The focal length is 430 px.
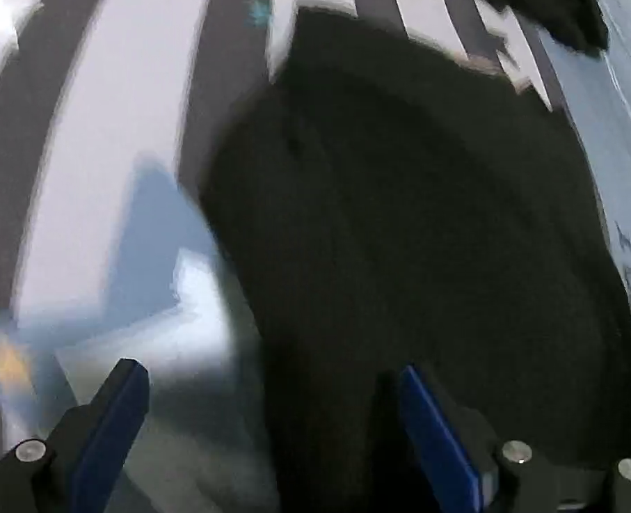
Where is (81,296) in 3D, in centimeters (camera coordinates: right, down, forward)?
(-8.9, 1.6, 14.6)

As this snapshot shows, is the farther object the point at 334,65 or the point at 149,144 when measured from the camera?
the point at 334,65

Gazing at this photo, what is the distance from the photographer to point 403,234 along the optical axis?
186 millimetres

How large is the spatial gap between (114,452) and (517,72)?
15.29 inches

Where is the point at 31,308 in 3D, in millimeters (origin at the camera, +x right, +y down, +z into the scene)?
(-107, 21, 137)

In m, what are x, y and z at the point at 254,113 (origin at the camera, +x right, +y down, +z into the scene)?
(-0.028, -0.067, 0.193)

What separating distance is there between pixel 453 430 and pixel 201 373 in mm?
103

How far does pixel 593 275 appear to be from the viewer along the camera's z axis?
9.03 inches

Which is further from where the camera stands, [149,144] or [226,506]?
[149,144]

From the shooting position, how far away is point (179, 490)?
0.458ft

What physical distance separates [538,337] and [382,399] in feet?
0.320

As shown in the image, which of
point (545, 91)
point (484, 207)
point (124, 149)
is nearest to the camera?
point (124, 149)

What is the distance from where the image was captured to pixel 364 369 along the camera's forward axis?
153 mm

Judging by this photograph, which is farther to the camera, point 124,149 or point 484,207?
point 484,207

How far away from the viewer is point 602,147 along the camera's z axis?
0.364m

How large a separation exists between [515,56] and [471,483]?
0.377 m

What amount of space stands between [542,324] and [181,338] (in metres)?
0.172

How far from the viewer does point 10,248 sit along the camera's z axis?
13.8 centimetres

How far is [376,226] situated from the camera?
0.600ft

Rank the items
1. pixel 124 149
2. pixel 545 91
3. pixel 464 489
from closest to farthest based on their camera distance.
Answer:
pixel 464 489, pixel 124 149, pixel 545 91

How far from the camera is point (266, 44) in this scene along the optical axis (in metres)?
0.216

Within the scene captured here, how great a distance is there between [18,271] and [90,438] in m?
0.102

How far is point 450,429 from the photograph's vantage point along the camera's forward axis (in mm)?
87
